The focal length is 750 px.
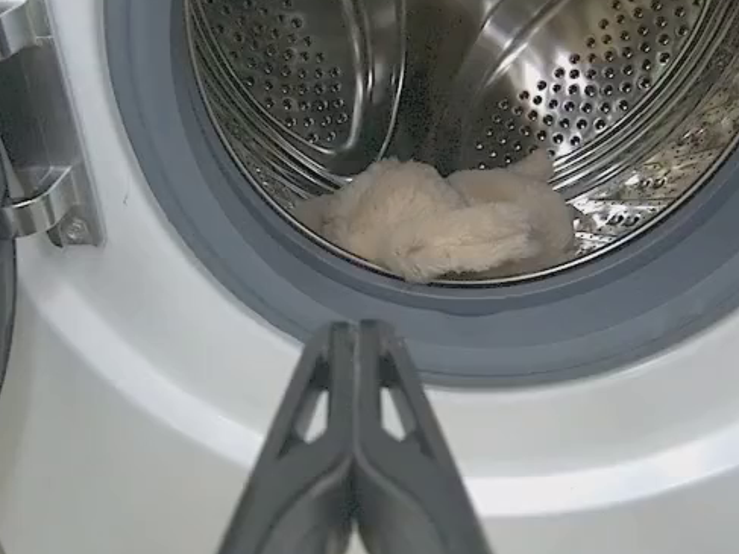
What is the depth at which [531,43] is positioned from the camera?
0.69 metres

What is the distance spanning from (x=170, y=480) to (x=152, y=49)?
0.798 feet

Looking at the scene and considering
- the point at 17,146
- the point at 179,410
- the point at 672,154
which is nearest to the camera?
the point at 17,146

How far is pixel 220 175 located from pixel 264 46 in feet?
1.15

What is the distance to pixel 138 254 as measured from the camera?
37.5 centimetres

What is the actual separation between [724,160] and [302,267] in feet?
0.78

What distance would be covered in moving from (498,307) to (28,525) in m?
0.32

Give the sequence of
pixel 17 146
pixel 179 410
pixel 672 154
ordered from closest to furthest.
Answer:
1. pixel 17 146
2. pixel 179 410
3. pixel 672 154

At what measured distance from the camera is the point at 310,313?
38.6 cm

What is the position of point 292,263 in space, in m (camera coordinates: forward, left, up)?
(0.411, 0.044, 0.007)

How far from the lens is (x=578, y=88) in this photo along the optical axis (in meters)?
0.71

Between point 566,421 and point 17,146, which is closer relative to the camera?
point 17,146

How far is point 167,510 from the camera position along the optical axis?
444 mm

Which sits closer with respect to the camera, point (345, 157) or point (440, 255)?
point (440, 255)

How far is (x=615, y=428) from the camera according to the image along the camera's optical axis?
1.367 feet

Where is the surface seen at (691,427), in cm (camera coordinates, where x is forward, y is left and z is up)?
(41.2, -17.8, -8.4)

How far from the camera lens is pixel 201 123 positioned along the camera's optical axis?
384 millimetres

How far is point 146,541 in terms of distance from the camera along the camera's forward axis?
0.46m

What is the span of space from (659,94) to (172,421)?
529mm

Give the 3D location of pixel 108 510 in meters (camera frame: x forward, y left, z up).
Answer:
(0.447, 0.160, -0.142)

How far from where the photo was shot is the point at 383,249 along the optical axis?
0.47 meters

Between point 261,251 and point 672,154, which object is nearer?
point 261,251

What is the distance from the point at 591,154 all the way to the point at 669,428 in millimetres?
370
